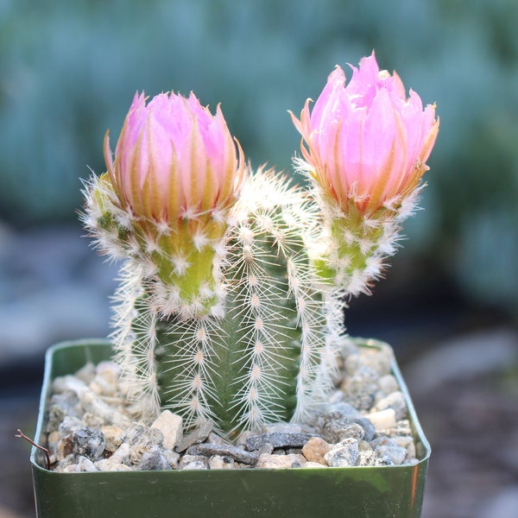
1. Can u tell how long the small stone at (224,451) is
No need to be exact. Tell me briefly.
The physical length of the small stone at (224,451) comes to roughly 1 cm.
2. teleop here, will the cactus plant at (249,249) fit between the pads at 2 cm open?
nope
